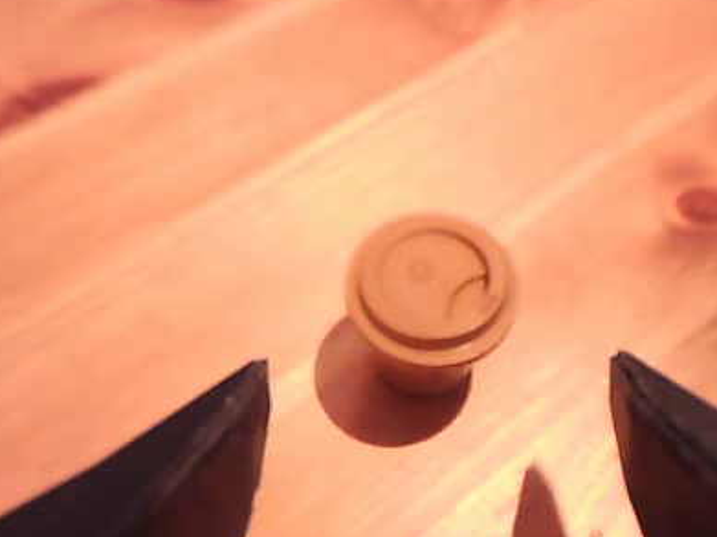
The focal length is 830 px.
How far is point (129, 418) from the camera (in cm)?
16.0
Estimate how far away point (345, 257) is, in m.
0.183
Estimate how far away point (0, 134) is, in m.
0.199
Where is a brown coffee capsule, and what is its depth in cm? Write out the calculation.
Position in the image: (431, 283)
Edge pixels: (369, 237), (484, 352)
Apparent span = √((484 - 369)² + (352 - 237)²) = 163 px
Physical span ≈ 2.9 cm
Depth = focal length · physical span / apparent span = 830 · 2.9 / 163 = 14.8 cm
